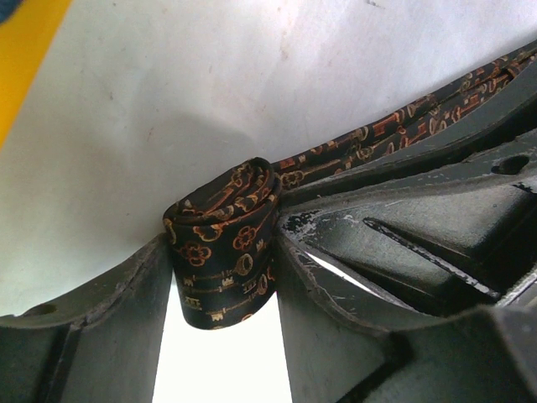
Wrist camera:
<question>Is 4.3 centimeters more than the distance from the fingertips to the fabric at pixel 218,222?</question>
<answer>yes</answer>
